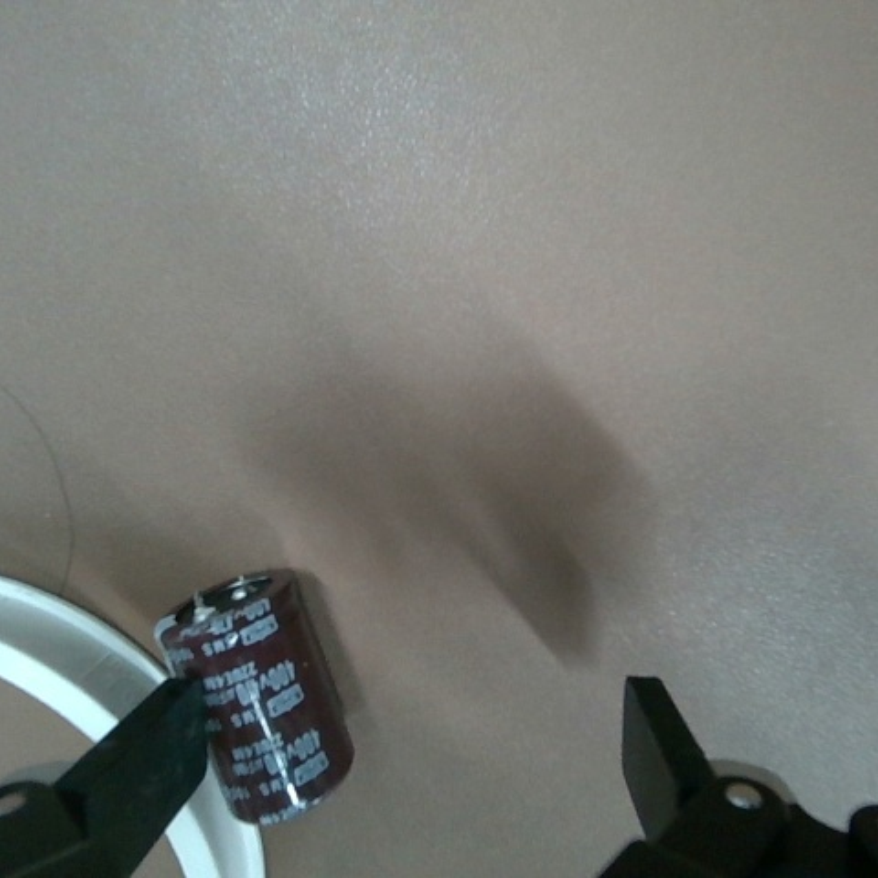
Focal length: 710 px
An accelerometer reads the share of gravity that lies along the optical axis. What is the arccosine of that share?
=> ~12 deg
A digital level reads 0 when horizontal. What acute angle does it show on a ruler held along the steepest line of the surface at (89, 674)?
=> ~82 deg
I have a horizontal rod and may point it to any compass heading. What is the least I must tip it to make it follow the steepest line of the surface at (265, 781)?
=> ~8 deg
